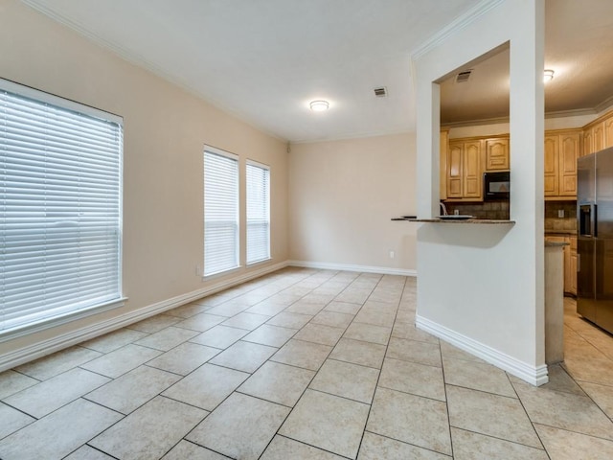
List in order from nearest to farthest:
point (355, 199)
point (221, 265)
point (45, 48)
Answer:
1. point (45, 48)
2. point (221, 265)
3. point (355, 199)

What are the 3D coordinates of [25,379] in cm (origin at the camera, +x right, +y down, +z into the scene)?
(-199, 105, 204)

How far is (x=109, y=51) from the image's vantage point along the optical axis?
282 centimetres

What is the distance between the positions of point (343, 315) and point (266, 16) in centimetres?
304

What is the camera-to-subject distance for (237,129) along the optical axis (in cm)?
478

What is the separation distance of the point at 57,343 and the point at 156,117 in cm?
246

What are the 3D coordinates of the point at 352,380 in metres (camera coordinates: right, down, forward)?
(0.33, 1.06, 2.03)

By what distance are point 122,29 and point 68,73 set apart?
61cm

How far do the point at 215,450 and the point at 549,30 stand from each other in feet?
13.4

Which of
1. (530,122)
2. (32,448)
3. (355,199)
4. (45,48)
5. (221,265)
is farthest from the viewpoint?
(355,199)

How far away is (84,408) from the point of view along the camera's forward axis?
1.73 metres

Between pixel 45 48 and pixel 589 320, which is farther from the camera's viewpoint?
pixel 589 320

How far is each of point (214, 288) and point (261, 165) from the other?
2505 mm

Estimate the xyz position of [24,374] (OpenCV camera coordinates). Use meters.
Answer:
(-2.05, 1.05, 2.11)

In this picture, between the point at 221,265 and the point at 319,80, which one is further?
the point at 221,265

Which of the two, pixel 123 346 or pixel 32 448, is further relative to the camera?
pixel 123 346

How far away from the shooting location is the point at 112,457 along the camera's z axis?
1375 millimetres

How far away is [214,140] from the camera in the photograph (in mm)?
4262

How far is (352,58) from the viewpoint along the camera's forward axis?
3084 mm

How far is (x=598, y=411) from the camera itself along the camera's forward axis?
5.57 ft

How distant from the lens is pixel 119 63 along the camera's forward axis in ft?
9.59

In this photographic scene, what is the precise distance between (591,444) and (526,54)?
2.36m

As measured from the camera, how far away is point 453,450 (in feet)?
4.64
